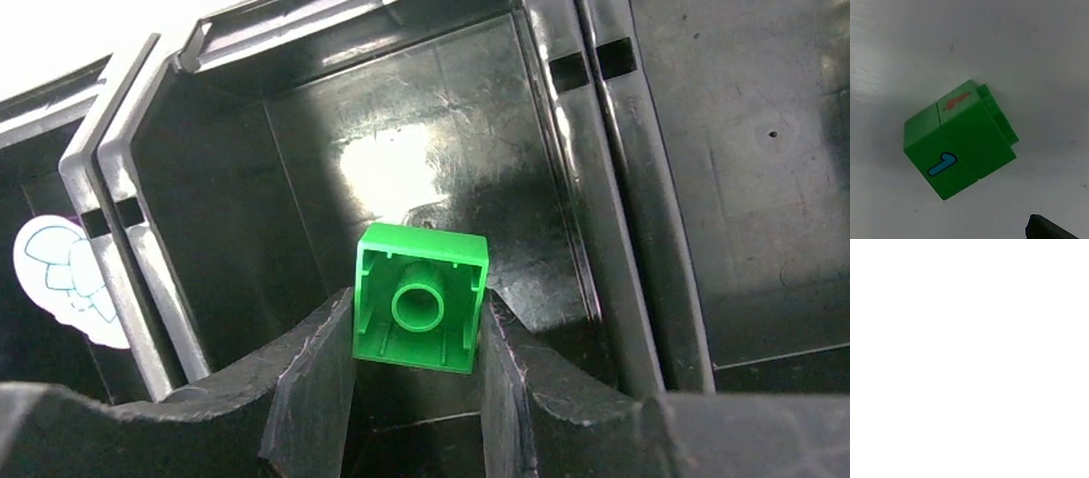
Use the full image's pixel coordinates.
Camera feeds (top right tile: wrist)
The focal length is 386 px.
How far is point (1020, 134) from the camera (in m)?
0.192
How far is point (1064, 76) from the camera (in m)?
0.179
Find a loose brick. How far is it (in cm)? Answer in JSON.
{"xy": [959, 140], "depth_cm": 15.9}
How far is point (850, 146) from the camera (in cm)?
19.2
